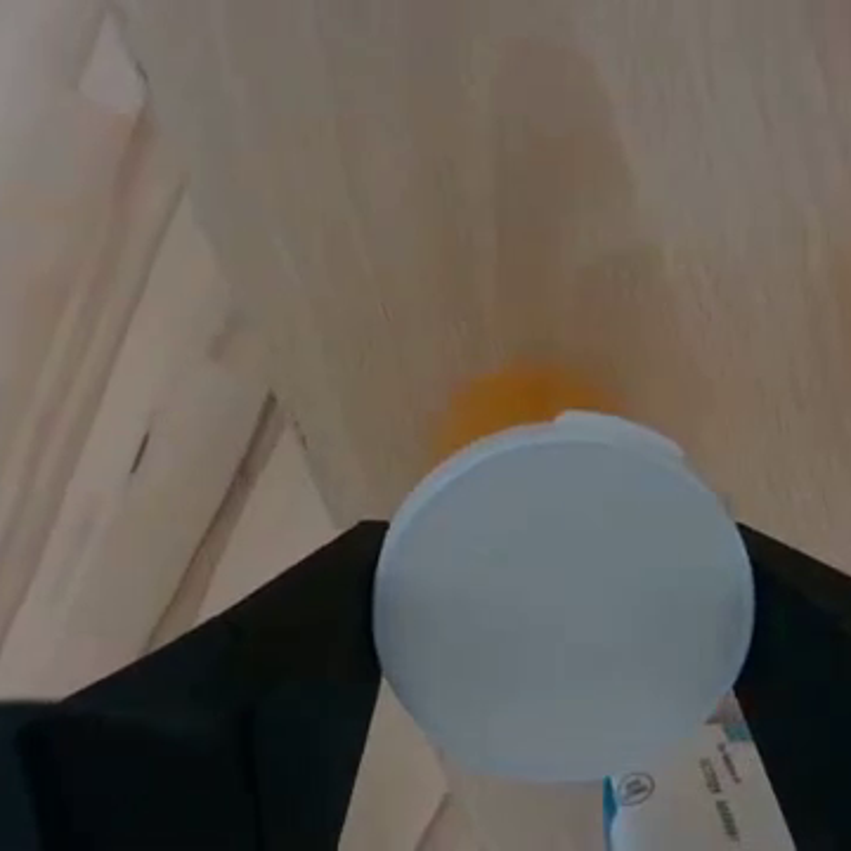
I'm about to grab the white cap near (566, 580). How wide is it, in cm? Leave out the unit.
4.4
